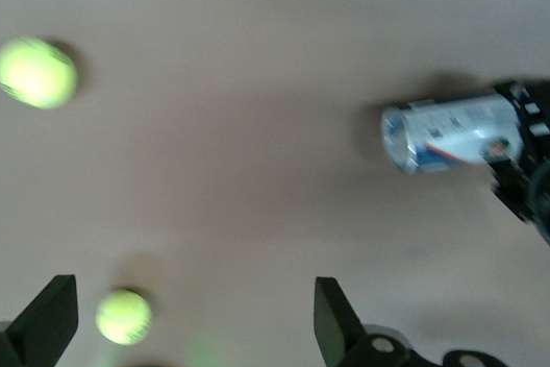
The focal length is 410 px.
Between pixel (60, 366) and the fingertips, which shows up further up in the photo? the fingertips
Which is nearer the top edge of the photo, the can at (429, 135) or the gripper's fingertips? the can at (429, 135)
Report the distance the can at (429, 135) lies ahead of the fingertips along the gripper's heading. approx. 0.249 metres
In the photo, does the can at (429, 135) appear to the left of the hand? no
